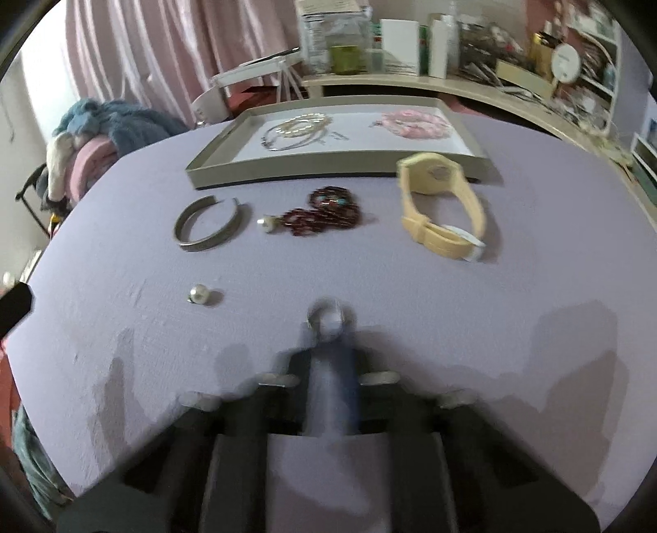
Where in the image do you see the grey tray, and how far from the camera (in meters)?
[287,174], 0.223 meters

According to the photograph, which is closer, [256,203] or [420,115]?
[256,203]

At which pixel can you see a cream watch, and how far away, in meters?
(442, 213), 0.178 meters

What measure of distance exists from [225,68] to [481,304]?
46.04 inches

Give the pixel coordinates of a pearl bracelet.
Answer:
(296, 129)

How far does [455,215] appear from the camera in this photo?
0.175m

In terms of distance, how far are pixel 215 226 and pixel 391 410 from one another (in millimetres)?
195

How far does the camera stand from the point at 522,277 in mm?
135

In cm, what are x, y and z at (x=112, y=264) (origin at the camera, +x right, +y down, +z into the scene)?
(-23.1, -0.2, 19.9)

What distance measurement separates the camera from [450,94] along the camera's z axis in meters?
0.520

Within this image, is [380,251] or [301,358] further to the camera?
[380,251]

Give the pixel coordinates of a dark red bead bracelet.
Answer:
(324, 213)

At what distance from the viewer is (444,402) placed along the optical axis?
66 mm

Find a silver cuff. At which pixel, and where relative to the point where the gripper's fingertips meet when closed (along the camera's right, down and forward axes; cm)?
(207, 228), offset (-10.7, -7.0, 7.3)

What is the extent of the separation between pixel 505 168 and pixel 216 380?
32.2 cm

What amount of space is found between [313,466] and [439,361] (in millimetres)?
82

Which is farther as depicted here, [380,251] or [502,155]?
[502,155]

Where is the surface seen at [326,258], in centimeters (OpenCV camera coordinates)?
(-0.1, -0.5, 16.5)

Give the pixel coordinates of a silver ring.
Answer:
(326, 317)

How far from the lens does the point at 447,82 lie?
1.717 ft

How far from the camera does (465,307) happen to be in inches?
5.15

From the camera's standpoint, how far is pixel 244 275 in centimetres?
16.5

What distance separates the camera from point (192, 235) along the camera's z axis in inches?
7.87
